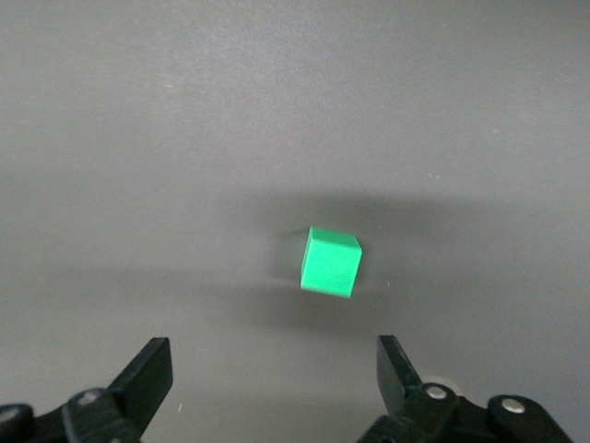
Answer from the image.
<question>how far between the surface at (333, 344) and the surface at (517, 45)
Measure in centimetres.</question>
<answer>25.6 centimetres.</answer>
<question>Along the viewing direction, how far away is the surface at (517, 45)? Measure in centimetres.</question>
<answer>23.9 centimetres.</answer>
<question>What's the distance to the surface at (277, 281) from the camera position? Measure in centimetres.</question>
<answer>28.3 centimetres.</answer>
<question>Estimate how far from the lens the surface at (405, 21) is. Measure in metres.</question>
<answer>0.236 metres.</answer>
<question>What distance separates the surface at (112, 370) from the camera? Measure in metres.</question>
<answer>0.303 metres.</answer>
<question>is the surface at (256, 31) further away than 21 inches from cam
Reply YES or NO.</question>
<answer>NO.</answer>
